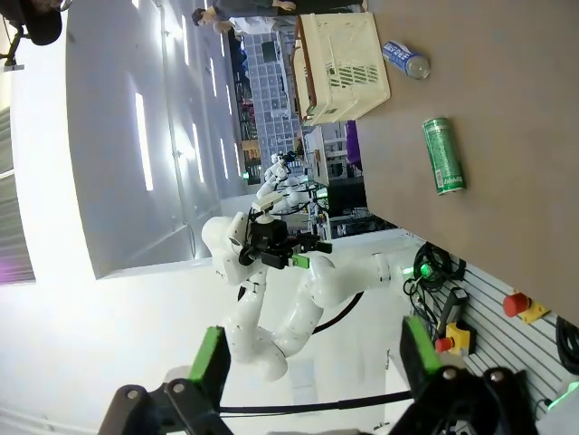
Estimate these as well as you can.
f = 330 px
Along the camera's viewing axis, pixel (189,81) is 4.9 m out.
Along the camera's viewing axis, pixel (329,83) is 0.8 m out.
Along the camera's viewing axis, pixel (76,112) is 1.9 m out.
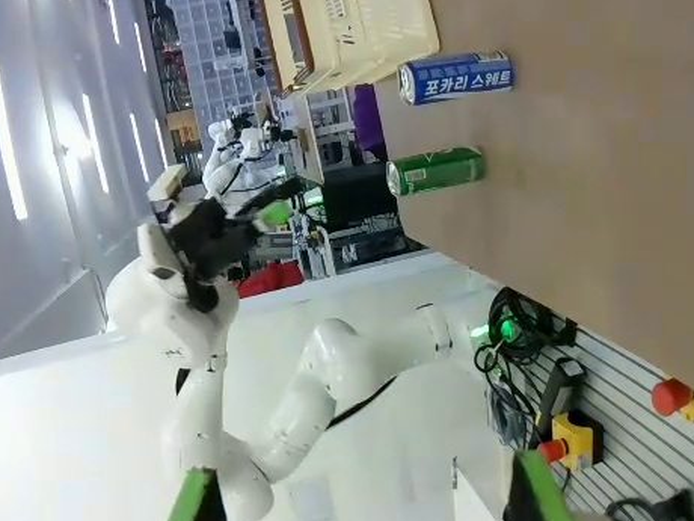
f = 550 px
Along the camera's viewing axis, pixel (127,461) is 2.0 m out.
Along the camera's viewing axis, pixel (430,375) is 2.2 m out.
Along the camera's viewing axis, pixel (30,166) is 3.2 m out.
